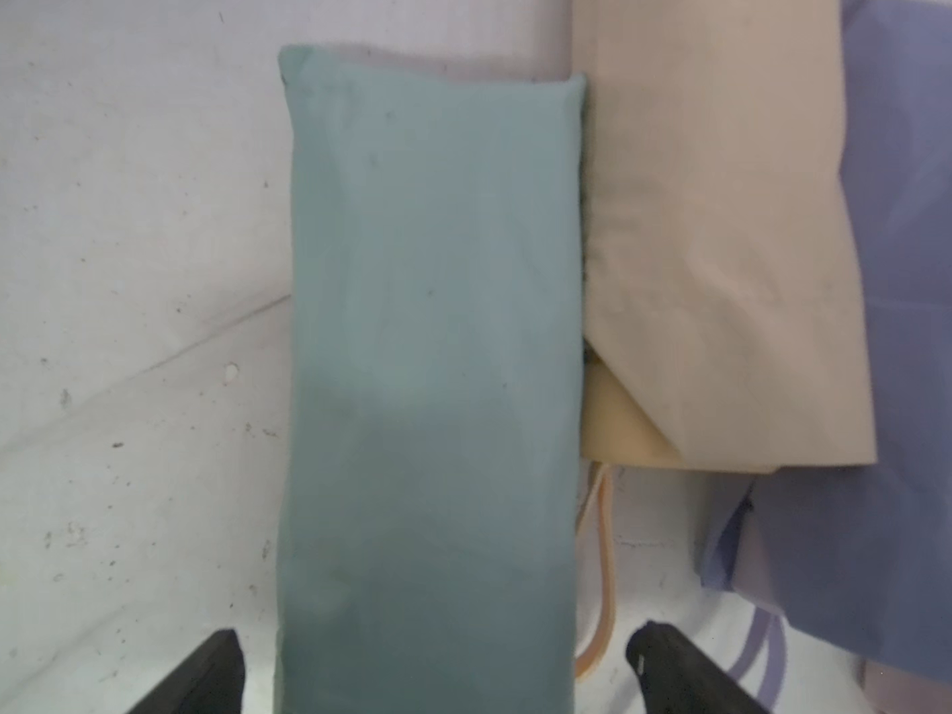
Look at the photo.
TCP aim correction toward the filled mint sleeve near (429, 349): 3 millimeters to the left / 55 millimeters up
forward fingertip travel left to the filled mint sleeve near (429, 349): 25 millimeters
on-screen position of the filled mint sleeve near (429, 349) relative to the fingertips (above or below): above
